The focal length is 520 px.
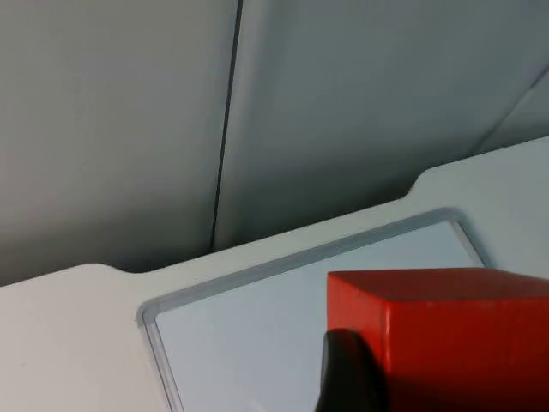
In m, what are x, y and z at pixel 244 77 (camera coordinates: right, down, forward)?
(-0.029, -0.117, 0.449)

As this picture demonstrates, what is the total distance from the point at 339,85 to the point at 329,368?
44.3cm

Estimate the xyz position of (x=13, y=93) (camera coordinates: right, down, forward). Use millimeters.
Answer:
(-190, -87, 382)

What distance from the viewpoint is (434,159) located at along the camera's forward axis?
2.413 feet

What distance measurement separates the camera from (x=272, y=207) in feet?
2.27

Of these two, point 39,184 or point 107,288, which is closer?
point 39,184

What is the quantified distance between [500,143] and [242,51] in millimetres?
491

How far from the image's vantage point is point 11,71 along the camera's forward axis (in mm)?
364

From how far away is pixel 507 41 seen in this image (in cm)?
54.0

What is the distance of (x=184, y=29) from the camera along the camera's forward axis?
38.2 centimetres

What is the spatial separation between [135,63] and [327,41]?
6.25 inches

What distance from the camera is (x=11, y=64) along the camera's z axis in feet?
1.18

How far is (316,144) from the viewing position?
591 millimetres

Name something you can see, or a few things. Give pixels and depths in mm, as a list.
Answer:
- red cube [446,330]: 104 mm

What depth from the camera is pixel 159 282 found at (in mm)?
559

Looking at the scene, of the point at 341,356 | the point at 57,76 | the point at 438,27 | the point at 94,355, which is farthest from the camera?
the point at 94,355

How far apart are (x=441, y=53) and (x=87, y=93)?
0.33 m

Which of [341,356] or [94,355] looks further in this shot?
[94,355]
